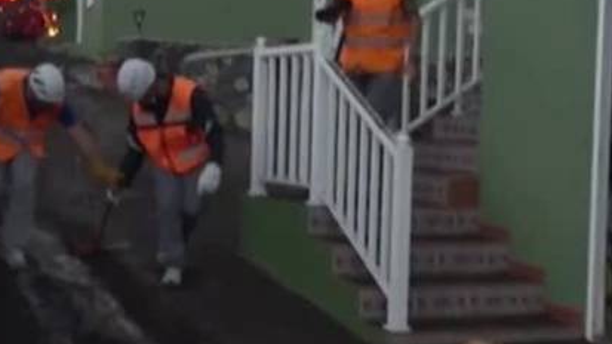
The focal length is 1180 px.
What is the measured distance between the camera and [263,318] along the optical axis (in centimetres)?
728

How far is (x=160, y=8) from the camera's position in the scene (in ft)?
64.2

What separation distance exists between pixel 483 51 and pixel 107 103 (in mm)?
7626

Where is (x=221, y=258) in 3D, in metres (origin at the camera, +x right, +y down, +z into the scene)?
(-0.62, 0.64, 8.67)

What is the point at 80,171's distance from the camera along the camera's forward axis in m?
11.3

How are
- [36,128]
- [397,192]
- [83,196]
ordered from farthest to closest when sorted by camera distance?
[83,196] → [36,128] → [397,192]

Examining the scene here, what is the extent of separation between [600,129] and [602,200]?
0.41 m

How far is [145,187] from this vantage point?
10748 mm

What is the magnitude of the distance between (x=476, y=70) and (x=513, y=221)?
1430 mm

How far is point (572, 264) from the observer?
7200 millimetres

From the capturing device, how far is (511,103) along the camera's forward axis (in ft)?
25.7

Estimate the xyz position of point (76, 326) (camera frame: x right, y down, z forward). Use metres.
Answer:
(-1.31, 0.89, 6.69)

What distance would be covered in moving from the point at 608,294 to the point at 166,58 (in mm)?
10039

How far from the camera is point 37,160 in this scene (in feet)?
26.9

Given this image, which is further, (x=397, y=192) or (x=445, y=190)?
(x=445, y=190)

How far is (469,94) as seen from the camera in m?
8.95

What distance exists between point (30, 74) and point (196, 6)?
12.3 meters

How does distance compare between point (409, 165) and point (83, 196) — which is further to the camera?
point (83, 196)

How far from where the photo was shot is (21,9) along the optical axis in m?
29.6

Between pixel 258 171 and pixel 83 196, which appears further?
pixel 83 196

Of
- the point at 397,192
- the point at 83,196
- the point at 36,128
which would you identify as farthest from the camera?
the point at 83,196

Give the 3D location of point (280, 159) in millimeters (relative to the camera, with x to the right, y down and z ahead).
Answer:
(-179, -88, 8308)

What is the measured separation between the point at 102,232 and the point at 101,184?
224 centimetres
